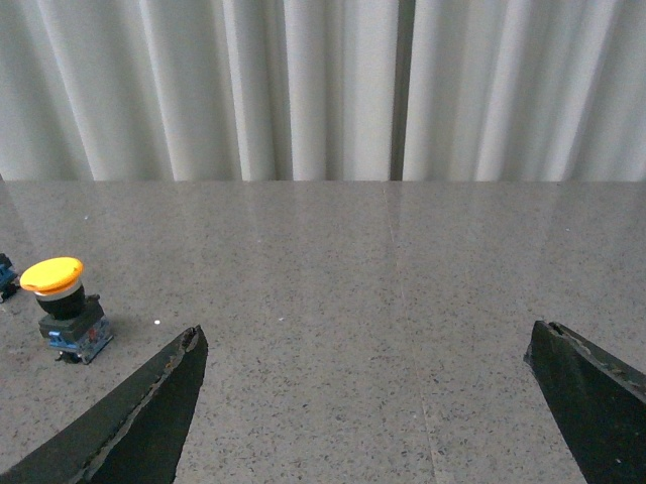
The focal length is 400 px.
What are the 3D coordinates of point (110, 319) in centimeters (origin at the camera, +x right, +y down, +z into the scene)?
(-18.8, 6.4, 35.3)

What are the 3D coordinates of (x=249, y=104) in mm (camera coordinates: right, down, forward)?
(-107, -208, 584)

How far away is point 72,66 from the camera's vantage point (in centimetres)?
55.6

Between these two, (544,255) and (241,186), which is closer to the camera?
(544,255)

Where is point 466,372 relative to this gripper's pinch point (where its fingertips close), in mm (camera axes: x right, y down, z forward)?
(98, 70, 194)

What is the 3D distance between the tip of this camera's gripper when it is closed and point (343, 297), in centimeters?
27.4

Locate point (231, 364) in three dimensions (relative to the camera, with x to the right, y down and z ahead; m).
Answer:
(-0.070, 0.090, 0.305)

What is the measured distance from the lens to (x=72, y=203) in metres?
0.569

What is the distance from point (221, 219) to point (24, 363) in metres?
0.266

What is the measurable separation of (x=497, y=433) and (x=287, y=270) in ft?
0.780

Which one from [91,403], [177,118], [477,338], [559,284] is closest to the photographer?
[91,403]

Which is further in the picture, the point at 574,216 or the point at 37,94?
the point at 37,94

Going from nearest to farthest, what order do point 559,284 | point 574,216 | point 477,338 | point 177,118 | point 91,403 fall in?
1. point 91,403
2. point 477,338
3. point 559,284
4. point 574,216
5. point 177,118

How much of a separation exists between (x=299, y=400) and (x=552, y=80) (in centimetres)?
57.3

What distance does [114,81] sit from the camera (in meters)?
0.590

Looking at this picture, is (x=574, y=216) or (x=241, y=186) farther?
(x=241, y=186)

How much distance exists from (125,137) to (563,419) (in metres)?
0.693

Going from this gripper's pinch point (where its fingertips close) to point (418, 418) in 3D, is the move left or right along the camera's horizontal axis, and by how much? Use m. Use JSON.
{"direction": "right", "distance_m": 0.054}

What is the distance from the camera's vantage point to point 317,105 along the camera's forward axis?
1.925ft

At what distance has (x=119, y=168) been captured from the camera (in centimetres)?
65.2

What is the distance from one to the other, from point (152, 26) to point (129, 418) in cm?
59.8

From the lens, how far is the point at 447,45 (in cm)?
54.5

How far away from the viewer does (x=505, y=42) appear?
21.01 inches

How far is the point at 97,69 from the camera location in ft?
1.878

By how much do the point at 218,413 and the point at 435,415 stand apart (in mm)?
144

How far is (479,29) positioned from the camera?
1.772 ft

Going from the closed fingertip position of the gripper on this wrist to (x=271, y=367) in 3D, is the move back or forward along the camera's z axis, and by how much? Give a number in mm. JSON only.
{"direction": "forward", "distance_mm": 201}
